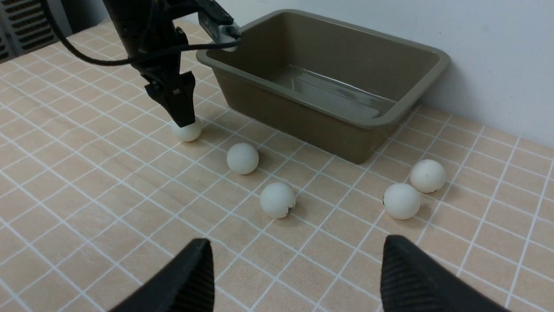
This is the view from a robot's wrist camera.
Can you tell me which is farther away, the point at (62, 266) or the point at (391, 141)?

The point at (391, 141).

Can you tell me which is farther away, the point at (242, 260) or the point at (92, 204)?

The point at (92, 204).

How far from the camera would you say the point at (538, 222) is?

Estimated at 43.9 centimeters.

